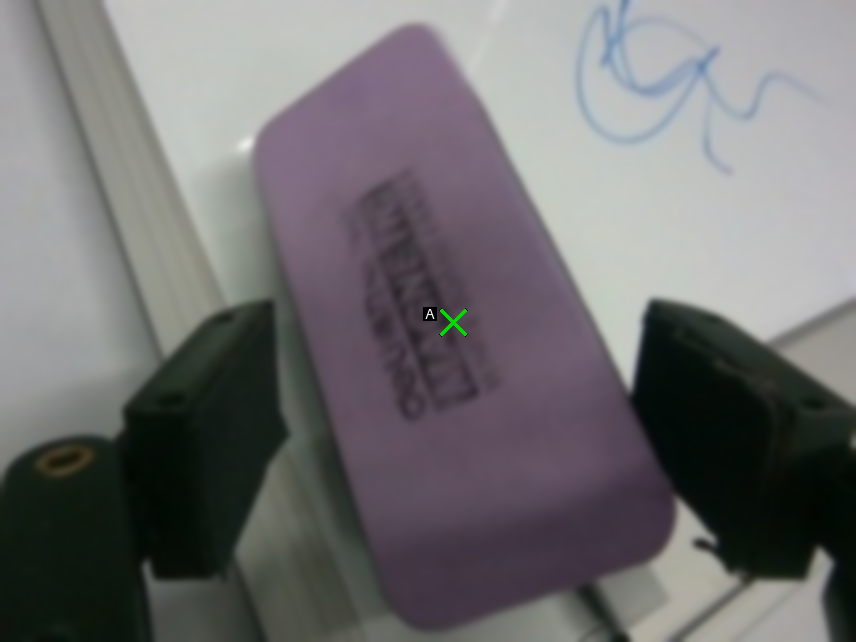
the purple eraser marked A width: 49 mm
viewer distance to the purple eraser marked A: 97 mm
